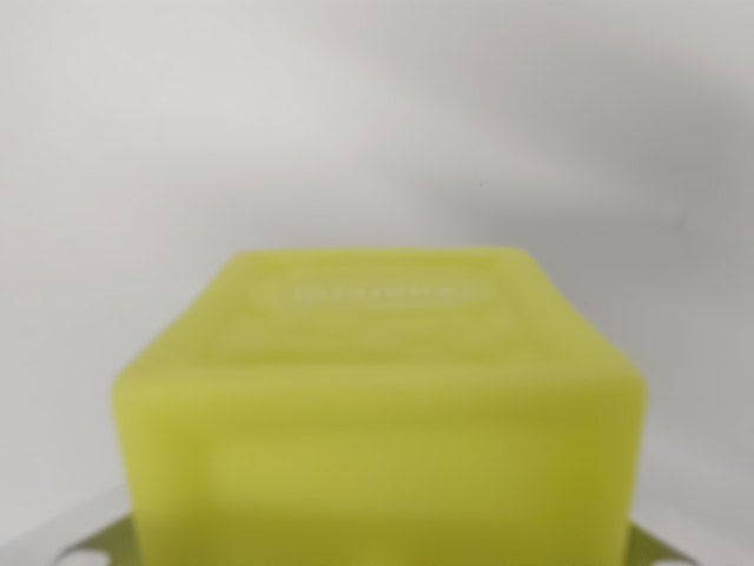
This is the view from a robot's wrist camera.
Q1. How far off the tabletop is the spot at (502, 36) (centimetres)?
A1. Relative to the tabletop, the height of the spot at (502, 36) is 0.0 cm.

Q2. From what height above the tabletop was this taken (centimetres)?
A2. The lens's height over the tabletop is 21.6 cm.

